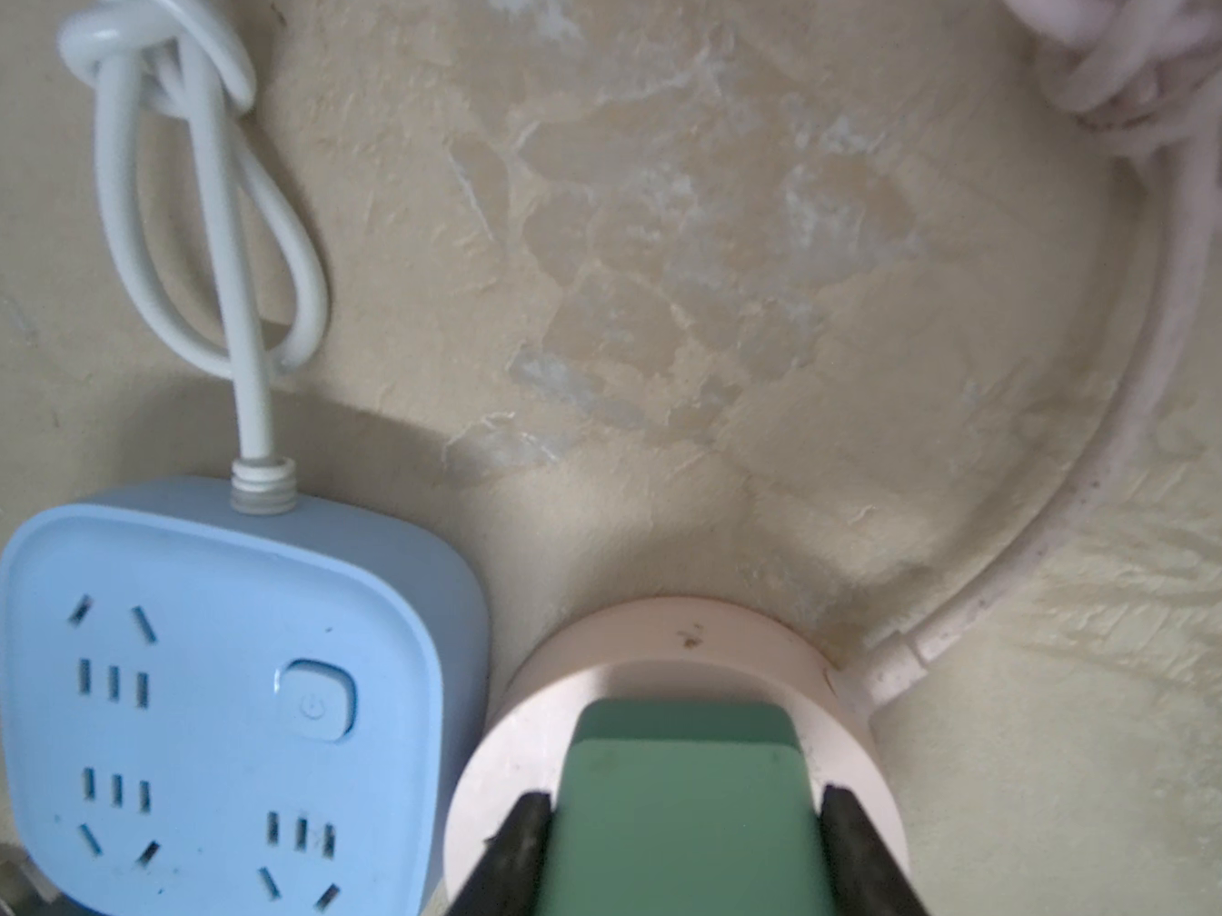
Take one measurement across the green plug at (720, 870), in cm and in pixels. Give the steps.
Real size ≈ 3.6 cm
Opposite edges: (543, 870), (825, 870)
Size in the image = 825 - 543 = 282 px
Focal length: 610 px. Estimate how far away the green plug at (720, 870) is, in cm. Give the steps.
Distance = focal length × real size / size in the image = 610 × 3.6 / 282 = 7.8 cm
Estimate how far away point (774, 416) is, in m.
0.137
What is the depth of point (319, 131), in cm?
13.0
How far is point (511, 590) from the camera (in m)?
0.150
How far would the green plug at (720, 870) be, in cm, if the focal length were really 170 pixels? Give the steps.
Distance = focal length × real size / size in the image = 170 × 3.6 / 282 = 2.2 cm
